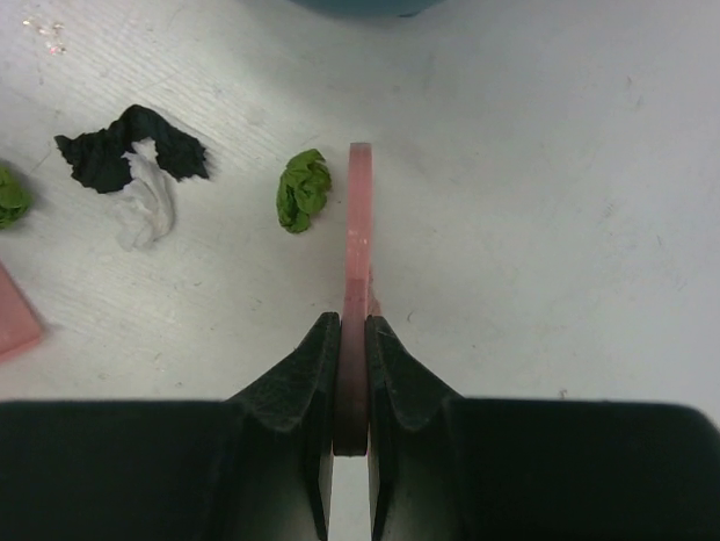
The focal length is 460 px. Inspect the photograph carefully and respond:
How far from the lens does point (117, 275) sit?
259 millimetres

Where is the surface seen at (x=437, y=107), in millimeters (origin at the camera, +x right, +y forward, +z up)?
(49, 284, 102)

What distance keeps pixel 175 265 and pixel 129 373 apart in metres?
0.071

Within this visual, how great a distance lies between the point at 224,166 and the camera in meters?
0.262

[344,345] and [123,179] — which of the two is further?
[123,179]

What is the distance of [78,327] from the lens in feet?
0.852

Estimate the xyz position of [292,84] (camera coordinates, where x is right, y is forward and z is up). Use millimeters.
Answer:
(-39, 262, 107)

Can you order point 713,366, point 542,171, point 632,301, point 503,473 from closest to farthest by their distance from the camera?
1. point 503,473
2. point 542,171
3. point 632,301
4. point 713,366

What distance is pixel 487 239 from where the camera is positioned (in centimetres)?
30.9

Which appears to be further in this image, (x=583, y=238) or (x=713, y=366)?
(x=713, y=366)

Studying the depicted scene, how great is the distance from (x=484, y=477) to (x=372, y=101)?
27.0 centimetres

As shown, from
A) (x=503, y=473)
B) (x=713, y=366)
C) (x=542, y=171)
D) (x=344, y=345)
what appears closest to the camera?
(x=503, y=473)

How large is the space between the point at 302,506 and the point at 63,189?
249mm

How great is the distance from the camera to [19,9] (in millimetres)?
226

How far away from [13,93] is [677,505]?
303mm

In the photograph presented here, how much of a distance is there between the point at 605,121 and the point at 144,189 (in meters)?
0.302

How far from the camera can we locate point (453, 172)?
29.5 centimetres

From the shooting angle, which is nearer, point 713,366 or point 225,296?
point 225,296

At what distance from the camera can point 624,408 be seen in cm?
3.5

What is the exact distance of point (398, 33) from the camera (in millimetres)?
271

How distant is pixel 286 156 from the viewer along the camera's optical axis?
0.883 feet

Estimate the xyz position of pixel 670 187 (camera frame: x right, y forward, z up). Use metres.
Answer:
(0.232, 0.337, 0.062)

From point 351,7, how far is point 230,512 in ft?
0.757
